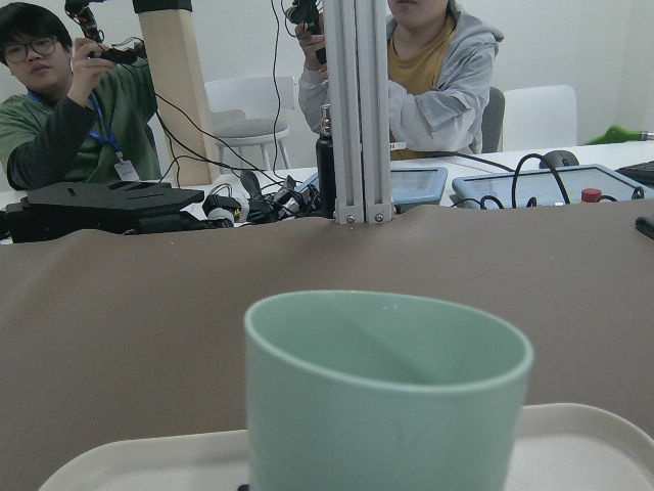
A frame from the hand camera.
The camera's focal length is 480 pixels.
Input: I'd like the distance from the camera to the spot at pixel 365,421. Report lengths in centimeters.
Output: Approximately 12.6 cm.
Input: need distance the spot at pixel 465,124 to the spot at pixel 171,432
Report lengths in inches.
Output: Approximately 42.5 in.
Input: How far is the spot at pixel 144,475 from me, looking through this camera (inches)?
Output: Approximately 10.1 in.
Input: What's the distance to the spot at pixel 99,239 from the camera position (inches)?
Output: Approximately 22.9 in.
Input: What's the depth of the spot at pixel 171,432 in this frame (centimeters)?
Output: Approximately 28.6 cm.
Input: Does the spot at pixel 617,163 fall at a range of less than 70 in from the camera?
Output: Yes.
